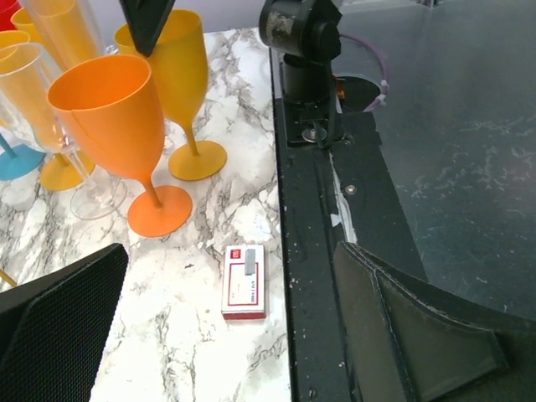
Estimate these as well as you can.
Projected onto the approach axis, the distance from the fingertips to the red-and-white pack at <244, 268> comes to 8.9 cm.
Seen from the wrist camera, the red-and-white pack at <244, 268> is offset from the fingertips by 0.6 cm to the right.
